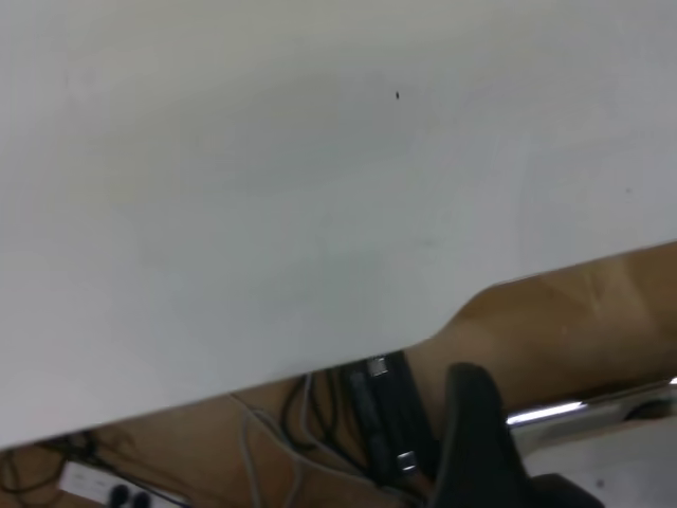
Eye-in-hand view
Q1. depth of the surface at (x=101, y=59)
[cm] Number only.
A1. 43.1

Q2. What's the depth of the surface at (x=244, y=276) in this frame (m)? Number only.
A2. 0.410

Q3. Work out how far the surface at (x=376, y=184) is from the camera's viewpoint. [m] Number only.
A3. 0.413

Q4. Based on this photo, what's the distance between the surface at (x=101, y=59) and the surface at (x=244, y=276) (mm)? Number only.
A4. 174

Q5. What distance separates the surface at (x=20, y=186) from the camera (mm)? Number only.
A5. 423

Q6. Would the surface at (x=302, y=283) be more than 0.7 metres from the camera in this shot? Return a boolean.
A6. False

